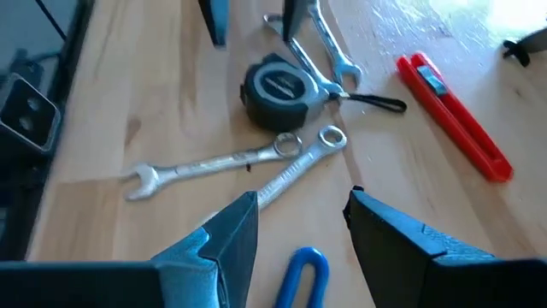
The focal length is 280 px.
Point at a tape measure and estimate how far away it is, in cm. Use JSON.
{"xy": [284, 97], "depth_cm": 21.7}
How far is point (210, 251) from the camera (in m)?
0.06
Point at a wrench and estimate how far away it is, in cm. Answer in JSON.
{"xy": [284, 149], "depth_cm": 22.9}
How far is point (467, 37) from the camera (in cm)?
31.9
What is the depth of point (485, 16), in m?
0.34
